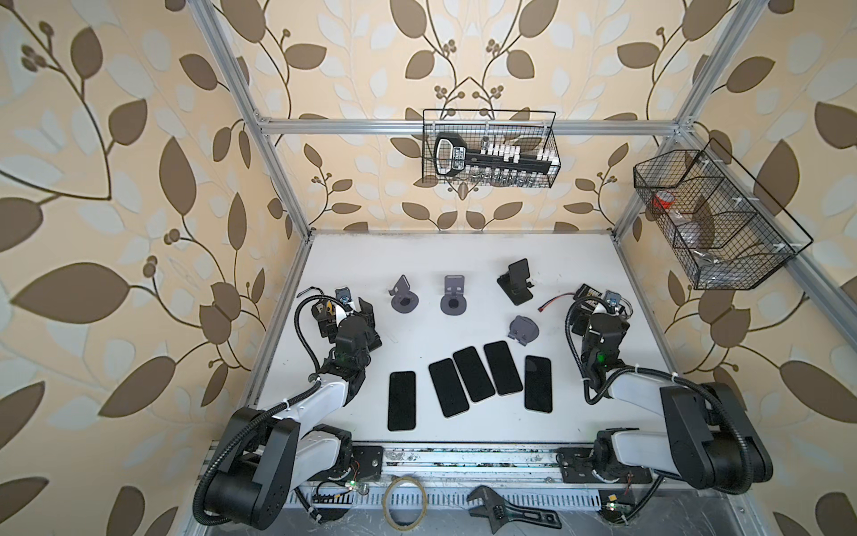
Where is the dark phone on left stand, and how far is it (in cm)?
(452, 395), 85.2 cm
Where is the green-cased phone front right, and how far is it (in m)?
(401, 386), 0.870 m
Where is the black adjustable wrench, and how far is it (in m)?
(495, 508), 0.692 m
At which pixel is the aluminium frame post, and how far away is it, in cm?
(218, 36), 76.7 cm
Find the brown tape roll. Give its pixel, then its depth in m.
(385, 500), 0.674 m
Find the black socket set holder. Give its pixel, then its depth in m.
(451, 153), 0.851 m
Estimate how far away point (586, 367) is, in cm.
71.0
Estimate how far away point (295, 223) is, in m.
1.208
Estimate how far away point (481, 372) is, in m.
0.891
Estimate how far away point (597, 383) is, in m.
0.676
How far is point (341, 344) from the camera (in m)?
0.658
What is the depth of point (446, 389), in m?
0.858
